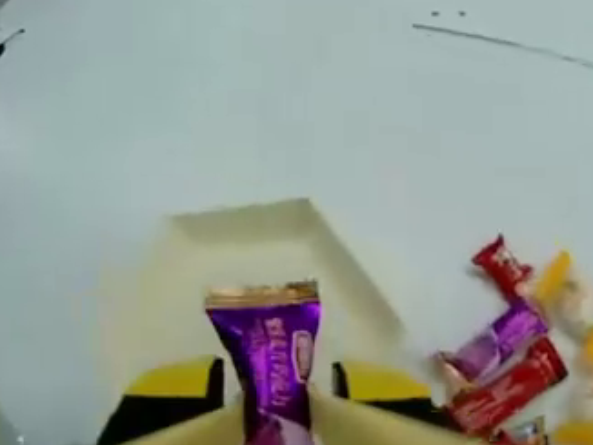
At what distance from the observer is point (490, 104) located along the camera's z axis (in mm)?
306

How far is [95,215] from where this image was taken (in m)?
0.35

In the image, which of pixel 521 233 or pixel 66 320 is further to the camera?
pixel 66 320

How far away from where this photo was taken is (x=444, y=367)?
0.22 metres

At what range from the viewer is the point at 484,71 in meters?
0.32

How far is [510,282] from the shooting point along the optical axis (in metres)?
0.23

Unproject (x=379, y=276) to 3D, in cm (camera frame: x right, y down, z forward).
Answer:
(5.8, 3.9, 26.4)

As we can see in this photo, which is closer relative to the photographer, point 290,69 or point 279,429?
point 279,429

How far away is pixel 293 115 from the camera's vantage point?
13.76 inches

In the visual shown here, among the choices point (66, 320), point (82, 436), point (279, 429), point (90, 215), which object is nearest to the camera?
point (279, 429)

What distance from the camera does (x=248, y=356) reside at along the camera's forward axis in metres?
0.12

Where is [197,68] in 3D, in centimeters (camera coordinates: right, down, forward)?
(-11.8, -18.4, 42.0)

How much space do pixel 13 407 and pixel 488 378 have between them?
412 mm

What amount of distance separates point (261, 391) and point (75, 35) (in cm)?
74.6

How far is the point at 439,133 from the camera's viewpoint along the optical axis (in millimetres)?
305

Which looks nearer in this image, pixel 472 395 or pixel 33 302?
pixel 472 395

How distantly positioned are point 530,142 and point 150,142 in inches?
14.67

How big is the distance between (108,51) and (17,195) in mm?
266

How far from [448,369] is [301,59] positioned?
33.0 centimetres

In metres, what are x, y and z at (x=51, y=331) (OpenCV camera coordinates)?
(-0.230, 0.110, 0.301)

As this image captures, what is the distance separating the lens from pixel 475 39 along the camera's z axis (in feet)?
1.13

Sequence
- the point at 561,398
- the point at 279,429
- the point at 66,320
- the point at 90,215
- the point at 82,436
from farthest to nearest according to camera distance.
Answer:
the point at 90,215 > the point at 66,320 > the point at 82,436 > the point at 561,398 > the point at 279,429

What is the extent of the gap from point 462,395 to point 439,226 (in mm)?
123
